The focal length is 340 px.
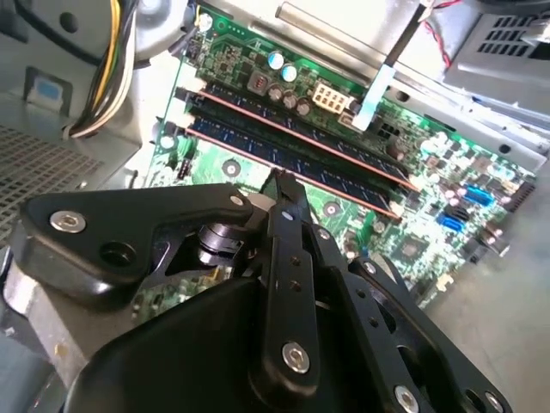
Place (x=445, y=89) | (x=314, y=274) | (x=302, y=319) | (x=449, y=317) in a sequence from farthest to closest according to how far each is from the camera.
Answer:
(x=449, y=317), (x=445, y=89), (x=314, y=274), (x=302, y=319)

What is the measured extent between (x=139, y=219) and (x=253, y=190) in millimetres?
152

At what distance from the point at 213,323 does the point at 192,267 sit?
3.5 centimetres

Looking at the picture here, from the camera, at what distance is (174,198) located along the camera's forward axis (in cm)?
9.5

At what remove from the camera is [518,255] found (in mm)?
227

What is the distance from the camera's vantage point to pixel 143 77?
203 mm

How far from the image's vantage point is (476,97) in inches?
7.25

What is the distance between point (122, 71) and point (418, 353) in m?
0.20

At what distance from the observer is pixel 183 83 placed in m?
0.20

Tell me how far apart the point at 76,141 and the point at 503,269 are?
0.29m

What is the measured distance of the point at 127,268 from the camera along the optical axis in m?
0.07

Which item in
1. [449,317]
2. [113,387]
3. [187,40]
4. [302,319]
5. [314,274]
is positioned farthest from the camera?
[449,317]

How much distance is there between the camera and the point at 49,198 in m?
0.07

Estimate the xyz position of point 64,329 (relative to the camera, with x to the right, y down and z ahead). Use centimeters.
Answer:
(-3.8, 2.2, 6.0)

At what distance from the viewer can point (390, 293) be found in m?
0.11

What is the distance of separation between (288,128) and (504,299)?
0.18m

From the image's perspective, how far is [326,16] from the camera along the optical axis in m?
0.20

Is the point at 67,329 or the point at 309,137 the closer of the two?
the point at 67,329

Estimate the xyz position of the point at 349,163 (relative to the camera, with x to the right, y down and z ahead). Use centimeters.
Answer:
(4.7, -2.7, 21.2)

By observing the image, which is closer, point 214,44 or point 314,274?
point 314,274

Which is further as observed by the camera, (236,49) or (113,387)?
(236,49)

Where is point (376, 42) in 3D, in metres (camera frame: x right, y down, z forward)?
(0.062, -0.099, 0.205)

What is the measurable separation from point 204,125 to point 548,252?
0.22m
